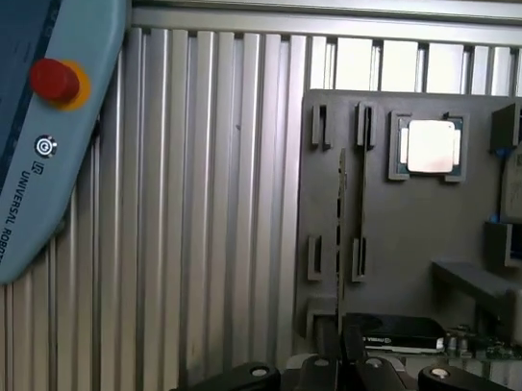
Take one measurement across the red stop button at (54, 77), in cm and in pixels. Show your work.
Physical size ≈ 2.9 cm
Edge pixels: (54, 60), (54, 101)
Apparent size = 101 - 60 = 41 px
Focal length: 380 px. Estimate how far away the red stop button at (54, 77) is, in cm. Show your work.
Distance from the camera = focal length · physical size / apparent size = 380 · 2.9 / 41 = 26.9 cm
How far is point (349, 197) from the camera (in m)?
0.328
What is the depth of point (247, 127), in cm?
32.9
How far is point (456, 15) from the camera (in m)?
0.321
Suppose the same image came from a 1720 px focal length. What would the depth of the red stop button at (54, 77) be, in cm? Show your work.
Distance from the camera = focal length · physical size / apparent size = 1720 · 2.9 / 41 = 121.7 cm
